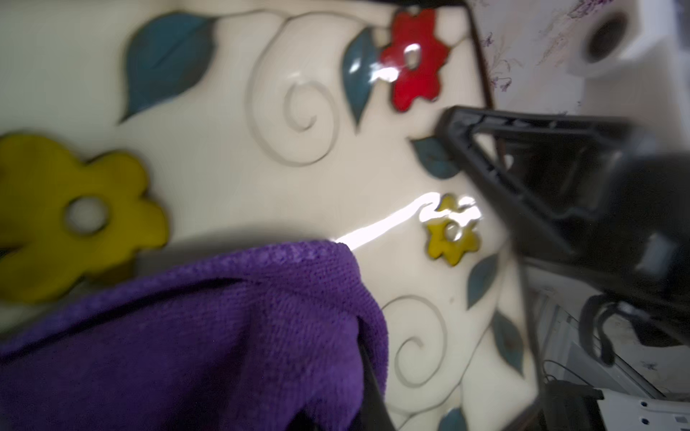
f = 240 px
Need depth of the surface at (x=523, y=317) from the camera. In mm, please. Roughly is fine. Reply in plain English.
The distance between the lens and the surface at (x=523, y=317) is 142mm.
Estimate how far from the lens the purple cloth at pixel (x=223, y=335) is. In mm, please. Roughly is fine. Reply in plain English.
In this image, the depth of the purple cloth at pixel (x=223, y=335) is roughly 62mm.
Let me know the depth of the surface at (x=350, y=149). In mm, please. Roughly is fine. Reply in plain English.
The distance from the camera to the surface at (x=350, y=149) is 99mm.
